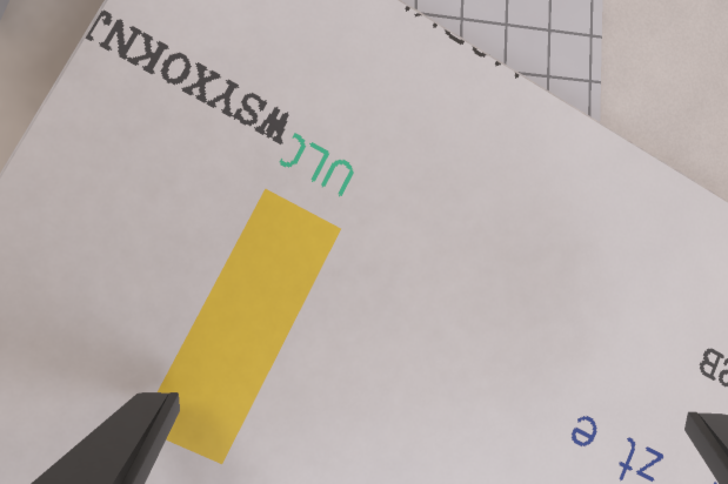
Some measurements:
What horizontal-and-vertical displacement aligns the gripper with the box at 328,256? Left: 2.1 centimeters / up: 2.2 centimeters.
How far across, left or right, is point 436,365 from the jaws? Right: 0.3 centimeters.
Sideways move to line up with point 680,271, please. Right: 6.4 centimeters.
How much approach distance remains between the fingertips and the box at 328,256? 2.4 centimeters.
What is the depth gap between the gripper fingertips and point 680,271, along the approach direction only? 4.5 centimeters.
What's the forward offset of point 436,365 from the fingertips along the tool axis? 2.1 centimeters.
